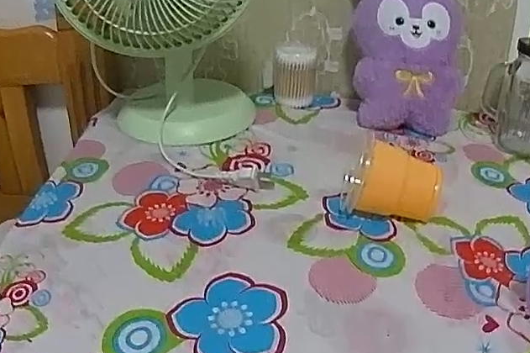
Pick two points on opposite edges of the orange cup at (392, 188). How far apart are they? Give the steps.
Real span ≈ 6.4 cm
Endpoints: (387, 217), (400, 146)
Span in the image = √((400 − 387)² + (217 − 146)²) = 72 px
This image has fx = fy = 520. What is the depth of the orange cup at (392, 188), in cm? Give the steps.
Depth = focal length × real span ÷ span in the image = 520 × 6.4 ÷ 72 = 46.2 cm
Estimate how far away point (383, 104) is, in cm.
61.5
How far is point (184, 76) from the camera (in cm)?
59.8
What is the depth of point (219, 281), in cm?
39.9
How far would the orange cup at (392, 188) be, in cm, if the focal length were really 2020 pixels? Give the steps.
Depth = focal length × real span ÷ span in the image = 2020 × 6.4 ÷ 72 = 179.6 cm
